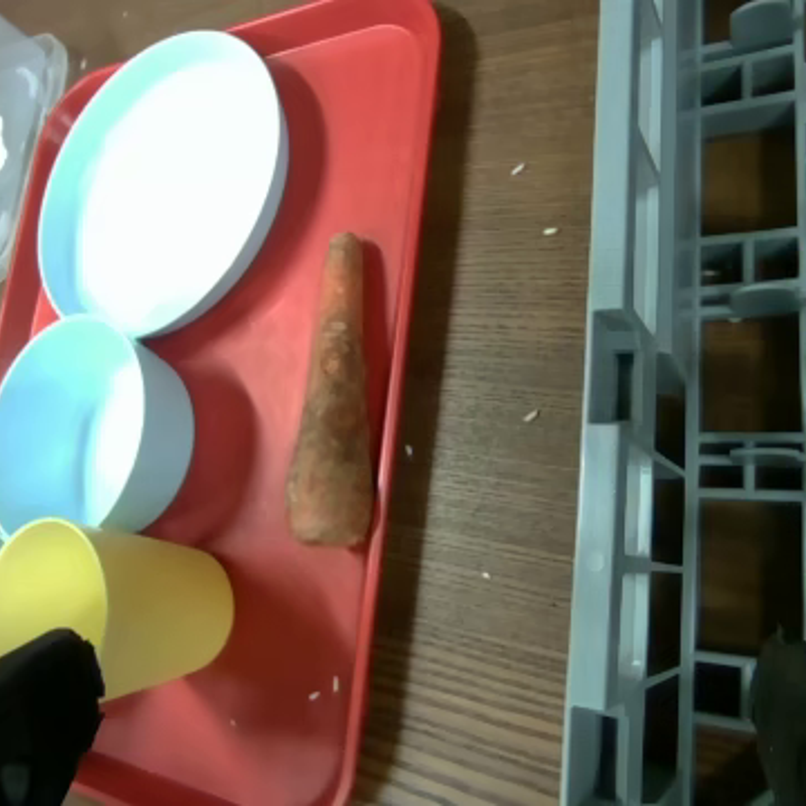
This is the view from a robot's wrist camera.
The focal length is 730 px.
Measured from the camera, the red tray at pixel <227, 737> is three hundred twenty-four millimetres away.
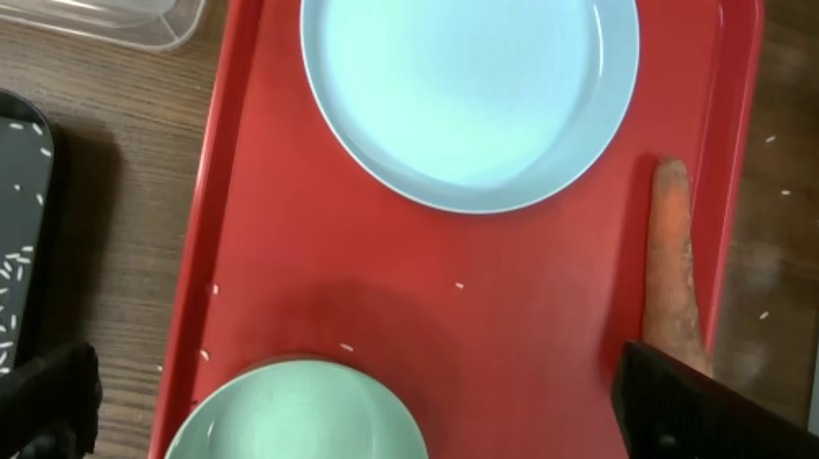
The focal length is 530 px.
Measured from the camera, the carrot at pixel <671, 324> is two hundred eighty-six millimetres away.
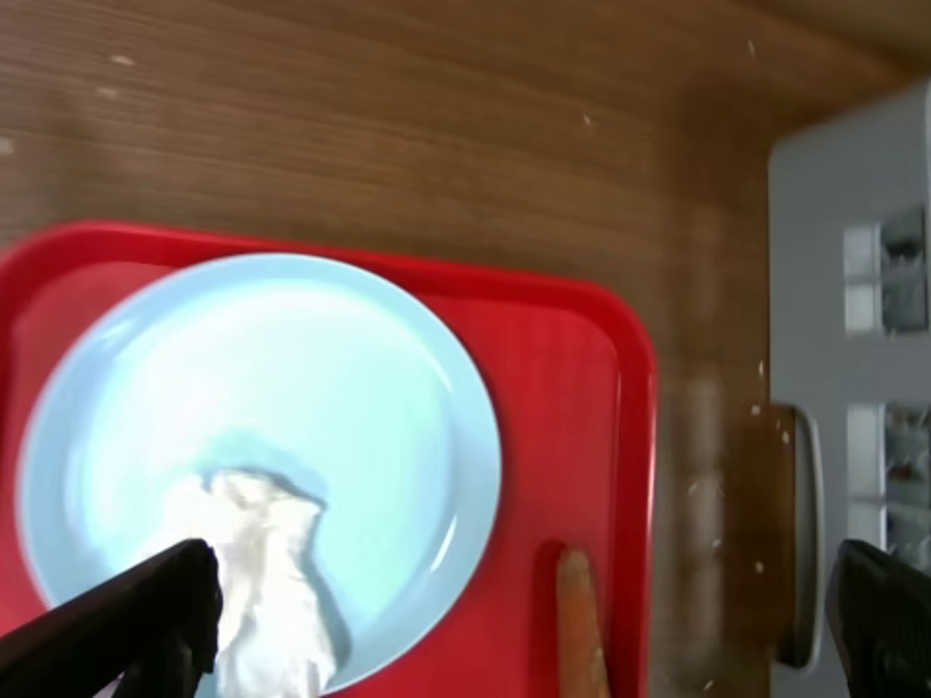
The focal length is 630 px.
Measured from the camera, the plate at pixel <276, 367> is two hundred seventy-eight millimetres away.
